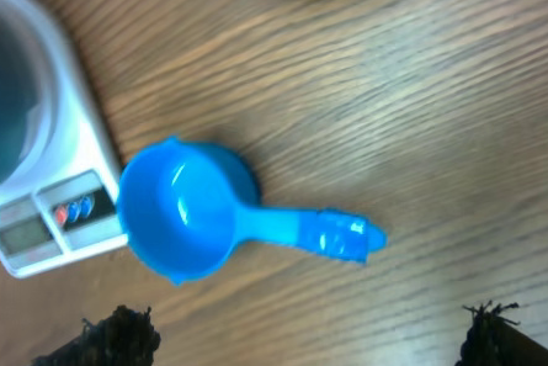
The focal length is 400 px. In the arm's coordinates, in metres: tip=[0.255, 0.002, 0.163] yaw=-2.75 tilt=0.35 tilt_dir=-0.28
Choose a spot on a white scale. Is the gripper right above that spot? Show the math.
White scale: pixel (47, 219)
Where the gripper would land: (388, 186)
Gap right in the picture ~ -0.270 m
Gap up in the picture ~ -0.042 m
Picture right, in the arm's axes = (cos(yaw), sin(yaw)) = (cos(-2.75), sin(-2.75)) = (-0.924, -0.382)
Picture up, in the arm's axes = (-sin(yaw), cos(yaw)) = (0.382, -0.924)
Move = gap right * picture right + gap up * picture up = -0.270 * (-0.924, -0.382) + (-0.042) * (0.382, -0.924) = (0.233, 0.142) m
New position = tip + move = (0.255, 0.002) + (0.233, 0.142) = (0.488, 0.144) m
Distance to move = sqrt(0.233**2 + 0.142**2) = 0.273 m
Lined up (within 0.02 m)? 0.273 >= 0.02, so no
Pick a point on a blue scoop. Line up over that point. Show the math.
Blue scoop: pixel (191, 212)
Where the gripper would land: (388, 186)
Gap right in the picture ~ -0.140 m
Gap up in the picture ~ -0.027 m
Picture right, in the arm's axes = (cos(yaw), sin(yaw)) = (cos(-2.75), sin(-2.75)) = (-0.924, -0.382)
Picture up, in the arm's axes = (-sin(yaw), cos(yaw)) = (0.382, -0.924)
Move = gap right * picture right + gap up * picture up = -0.140 * (-0.924, -0.382) + (-0.027) * (0.382, -0.924) = (0.119, 0.078) m
New position = tip + move = (0.255, 0.002) + (0.119, 0.078) = (0.374, 0.080) m
Distance to move = sqrt(0.119**2 + 0.078**2) = 0.142 m
Lined up to begin with (within 0.02 m)? 0.142 >= 0.02, so no
